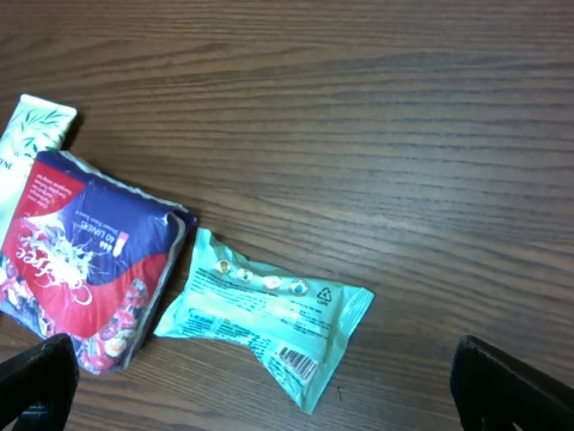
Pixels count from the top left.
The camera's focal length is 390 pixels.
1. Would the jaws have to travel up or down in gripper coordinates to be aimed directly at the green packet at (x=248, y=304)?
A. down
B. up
A
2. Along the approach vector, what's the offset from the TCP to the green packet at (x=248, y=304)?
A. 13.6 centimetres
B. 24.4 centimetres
A
